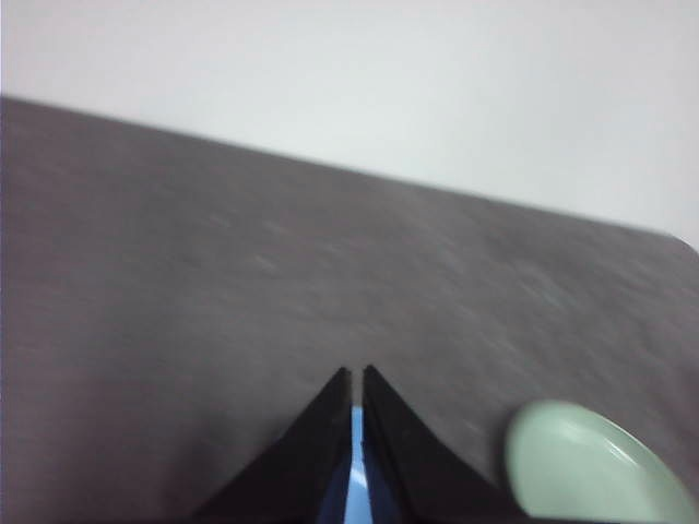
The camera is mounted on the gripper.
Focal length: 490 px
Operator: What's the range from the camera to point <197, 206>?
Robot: About 58.4 cm from the camera.
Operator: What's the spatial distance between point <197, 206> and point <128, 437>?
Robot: Close to 29.9 cm.
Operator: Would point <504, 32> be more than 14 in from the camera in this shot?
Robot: yes
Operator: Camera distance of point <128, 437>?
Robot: Roughly 35.5 cm.
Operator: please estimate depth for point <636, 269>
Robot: Depth: 89.7 cm.
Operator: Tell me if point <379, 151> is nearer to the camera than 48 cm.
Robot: no
